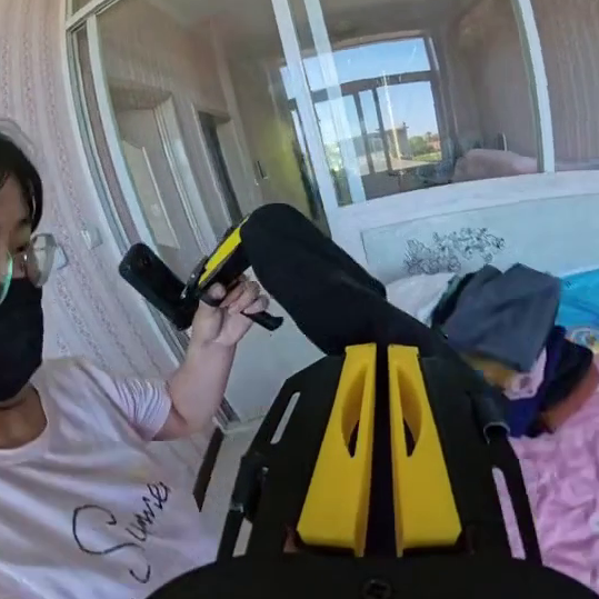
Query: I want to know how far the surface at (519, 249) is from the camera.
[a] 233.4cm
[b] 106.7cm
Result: [b] 106.7cm
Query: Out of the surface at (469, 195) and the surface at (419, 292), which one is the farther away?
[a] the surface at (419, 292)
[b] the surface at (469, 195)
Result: [b] the surface at (469, 195)
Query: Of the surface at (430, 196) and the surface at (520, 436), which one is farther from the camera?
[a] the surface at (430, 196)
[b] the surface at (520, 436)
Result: [a] the surface at (430, 196)
